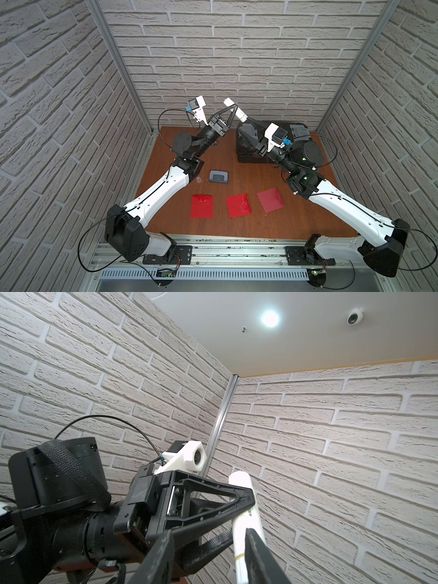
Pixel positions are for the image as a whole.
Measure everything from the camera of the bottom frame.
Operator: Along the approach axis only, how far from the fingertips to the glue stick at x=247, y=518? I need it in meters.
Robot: 0.038 m
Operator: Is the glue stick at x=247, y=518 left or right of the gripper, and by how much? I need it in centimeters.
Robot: Right 3.0 cm
